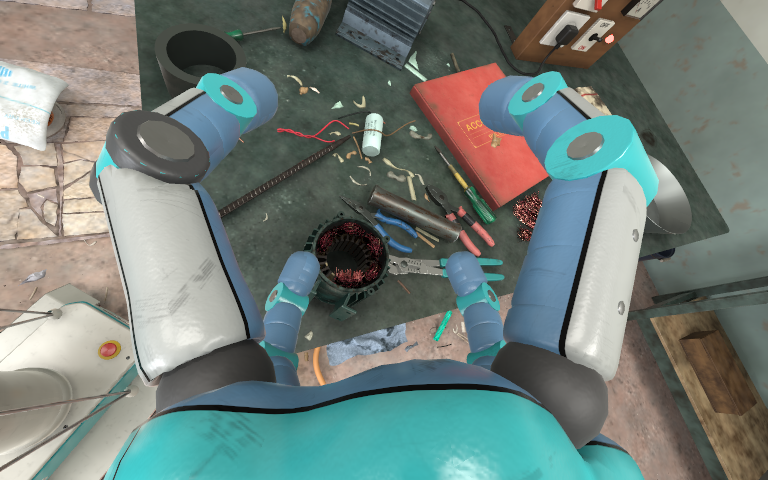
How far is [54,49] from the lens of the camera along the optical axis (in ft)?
4.180

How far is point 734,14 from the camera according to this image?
1598 mm

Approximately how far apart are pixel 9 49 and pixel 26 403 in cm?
140.8

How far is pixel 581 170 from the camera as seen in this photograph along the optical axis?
0.056 m

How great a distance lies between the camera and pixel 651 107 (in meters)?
1.032

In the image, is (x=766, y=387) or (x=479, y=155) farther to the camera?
(x=766, y=387)

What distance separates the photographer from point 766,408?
1645 mm

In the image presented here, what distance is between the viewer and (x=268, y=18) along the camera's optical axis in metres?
0.597

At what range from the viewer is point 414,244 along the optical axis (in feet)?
1.753

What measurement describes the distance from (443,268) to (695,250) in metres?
2.172

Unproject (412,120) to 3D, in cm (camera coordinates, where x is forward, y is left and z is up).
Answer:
(63.5, -5.7, 23.9)

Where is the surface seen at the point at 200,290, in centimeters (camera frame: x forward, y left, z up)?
(4.6, 2.7, -0.7)

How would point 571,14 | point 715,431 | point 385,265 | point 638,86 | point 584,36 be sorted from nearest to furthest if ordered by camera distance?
point 385,265
point 571,14
point 584,36
point 638,86
point 715,431

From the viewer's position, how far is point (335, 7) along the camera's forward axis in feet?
2.207

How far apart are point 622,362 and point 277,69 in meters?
2.138

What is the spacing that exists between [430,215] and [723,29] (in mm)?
2266

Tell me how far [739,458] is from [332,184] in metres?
2.234

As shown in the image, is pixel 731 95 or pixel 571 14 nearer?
pixel 571 14

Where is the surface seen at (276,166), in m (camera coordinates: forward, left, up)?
(0.496, 0.168, 0.115)

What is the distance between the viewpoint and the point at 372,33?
662 mm

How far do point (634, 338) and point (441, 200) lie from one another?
1.953 metres

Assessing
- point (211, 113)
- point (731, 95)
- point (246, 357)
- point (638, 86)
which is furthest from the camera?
point (731, 95)

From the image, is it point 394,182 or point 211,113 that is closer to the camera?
point 211,113
